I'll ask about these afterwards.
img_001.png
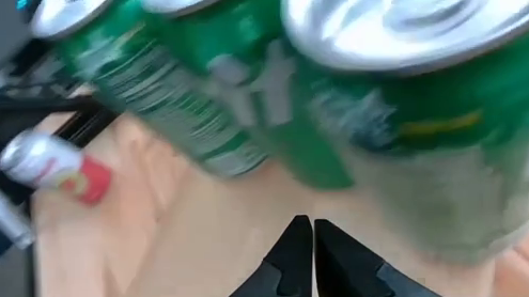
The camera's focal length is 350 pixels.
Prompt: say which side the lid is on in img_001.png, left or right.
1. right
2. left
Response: 1.

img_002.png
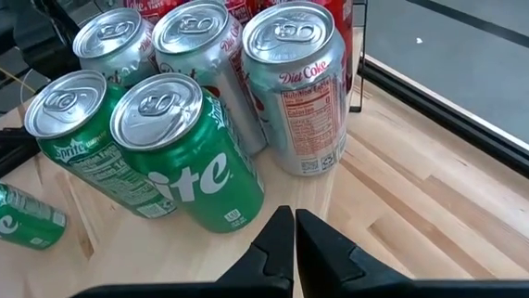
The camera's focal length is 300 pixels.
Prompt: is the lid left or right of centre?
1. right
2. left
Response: 2.

